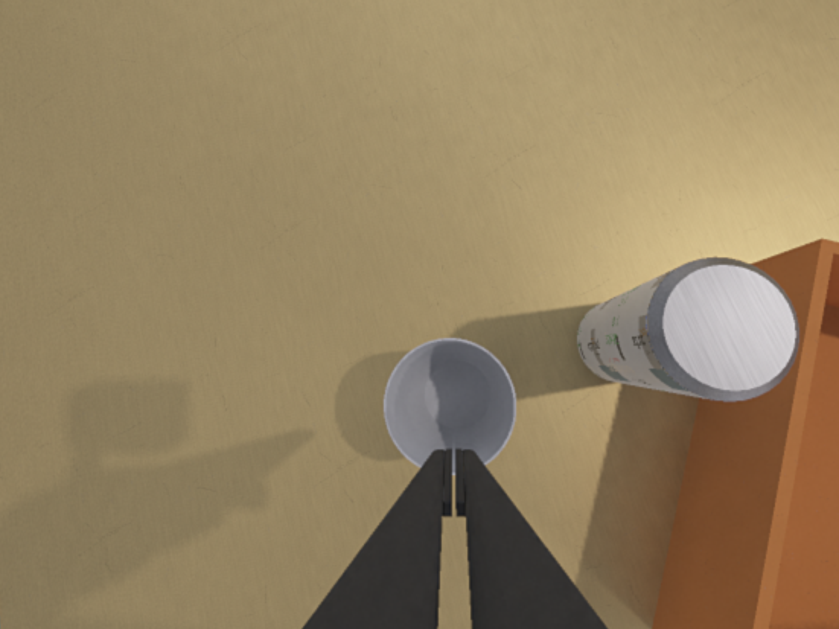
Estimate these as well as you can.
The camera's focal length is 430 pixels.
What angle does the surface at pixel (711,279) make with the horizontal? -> 0°
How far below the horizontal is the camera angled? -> 80°
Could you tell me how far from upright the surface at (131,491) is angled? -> 90°
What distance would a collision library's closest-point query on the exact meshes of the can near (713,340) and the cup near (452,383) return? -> 0.050 m
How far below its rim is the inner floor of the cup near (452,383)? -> 0.066 m
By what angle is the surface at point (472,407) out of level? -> 0°
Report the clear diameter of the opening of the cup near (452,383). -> 0.066 m
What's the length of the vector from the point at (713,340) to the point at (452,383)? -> 0.169 m
